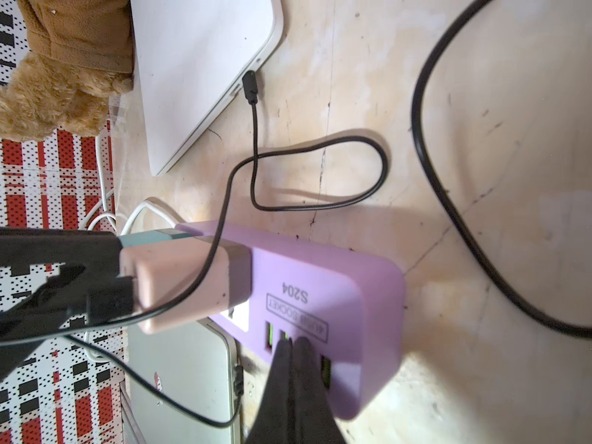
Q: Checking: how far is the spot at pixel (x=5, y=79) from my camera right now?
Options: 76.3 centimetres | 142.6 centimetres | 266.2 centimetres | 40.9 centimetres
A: 40.9 centimetres
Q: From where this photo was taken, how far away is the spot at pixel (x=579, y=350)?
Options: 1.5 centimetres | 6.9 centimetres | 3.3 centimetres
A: 6.9 centimetres
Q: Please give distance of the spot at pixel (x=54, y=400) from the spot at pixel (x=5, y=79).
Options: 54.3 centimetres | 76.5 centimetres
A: 54.3 centimetres
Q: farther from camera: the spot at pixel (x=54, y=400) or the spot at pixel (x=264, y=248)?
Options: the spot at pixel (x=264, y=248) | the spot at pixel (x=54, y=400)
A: the spot at pixel (x=54, y=400)
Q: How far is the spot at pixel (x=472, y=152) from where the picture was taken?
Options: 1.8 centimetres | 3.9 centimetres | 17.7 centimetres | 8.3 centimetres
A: 8.3 centimetres
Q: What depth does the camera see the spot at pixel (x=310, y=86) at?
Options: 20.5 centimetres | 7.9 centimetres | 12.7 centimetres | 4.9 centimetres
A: 12.7 centimetres
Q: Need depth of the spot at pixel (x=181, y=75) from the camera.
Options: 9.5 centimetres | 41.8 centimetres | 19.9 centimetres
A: 19.9 centimetres
